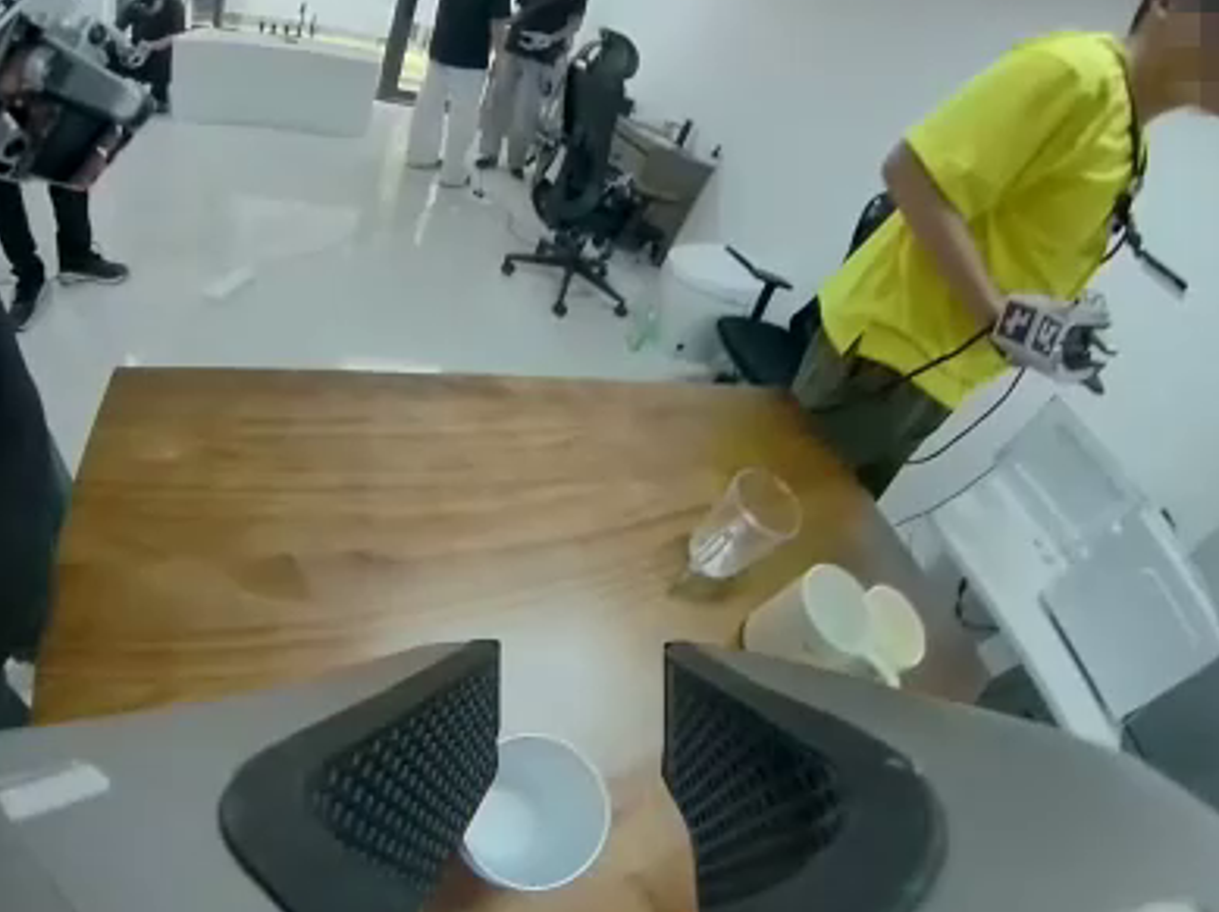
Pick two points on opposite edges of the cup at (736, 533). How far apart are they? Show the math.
Real size ≈ 13.1 cm
Edge pixels: (694, 575), (785, 485)
Apparent size = √((785 - 694)² + (575 - 485)²) = 128 px
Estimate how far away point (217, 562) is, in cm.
29.6
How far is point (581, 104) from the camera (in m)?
1.72
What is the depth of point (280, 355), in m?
1.42
